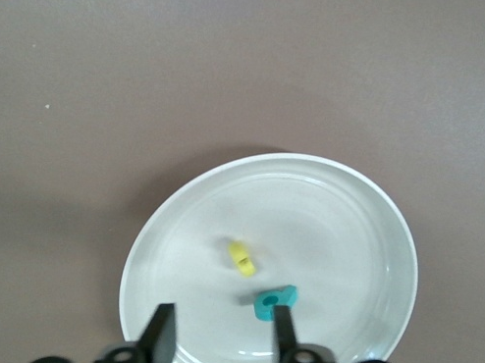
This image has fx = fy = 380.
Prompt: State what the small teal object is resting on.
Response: The white plate.

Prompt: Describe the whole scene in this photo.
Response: A round white plate sits on a plain grey-brown surface, with a small yellow object and a small teal object on it. Two dark gripper fingers reach in from the bottom edge of the photo.

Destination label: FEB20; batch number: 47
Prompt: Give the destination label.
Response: FEB20

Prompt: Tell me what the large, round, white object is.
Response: It is a white plate.

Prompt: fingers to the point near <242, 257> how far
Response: 3.7 in

